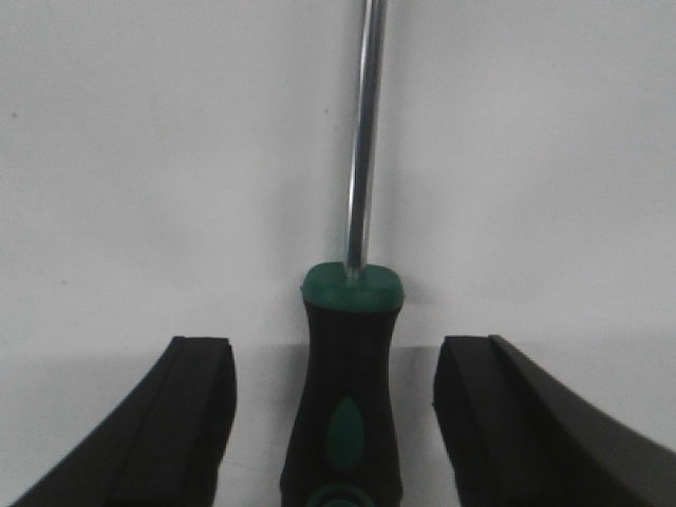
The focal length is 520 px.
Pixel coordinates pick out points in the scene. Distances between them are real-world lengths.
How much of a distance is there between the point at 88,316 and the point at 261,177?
0.069 metres

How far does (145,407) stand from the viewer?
92mm

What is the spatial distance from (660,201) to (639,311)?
1.25 inches

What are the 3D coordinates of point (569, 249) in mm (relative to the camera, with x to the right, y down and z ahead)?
(66, 4, 148)

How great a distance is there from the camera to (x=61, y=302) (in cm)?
16.1

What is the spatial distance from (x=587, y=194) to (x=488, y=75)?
0.043m

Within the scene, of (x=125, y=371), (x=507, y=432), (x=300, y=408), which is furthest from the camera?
(x=125, y=371)

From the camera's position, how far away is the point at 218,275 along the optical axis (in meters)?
0.156

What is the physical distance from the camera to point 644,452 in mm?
72

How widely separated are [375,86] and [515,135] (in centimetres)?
4.1

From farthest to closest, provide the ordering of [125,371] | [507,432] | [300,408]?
1. [125,371]
2. [300,408]
3. [507,432]

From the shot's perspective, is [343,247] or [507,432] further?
[343,247]

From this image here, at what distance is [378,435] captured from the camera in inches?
5.17

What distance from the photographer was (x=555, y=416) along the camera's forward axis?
0.080 metres

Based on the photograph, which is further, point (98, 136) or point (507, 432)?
point (98, 136)

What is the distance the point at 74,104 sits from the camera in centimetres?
14.7

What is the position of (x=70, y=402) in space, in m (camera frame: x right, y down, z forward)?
(-0.084, 0.053, 0.168)

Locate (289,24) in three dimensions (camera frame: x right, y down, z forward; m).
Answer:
(-0.012, -0.056, 0.139)

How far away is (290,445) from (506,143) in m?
0.098

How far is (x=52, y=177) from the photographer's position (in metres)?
0.152

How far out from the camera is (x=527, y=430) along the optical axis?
86mm

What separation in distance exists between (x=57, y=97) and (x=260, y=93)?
0.057 meters

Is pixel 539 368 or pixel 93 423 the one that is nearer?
pixel 539 368
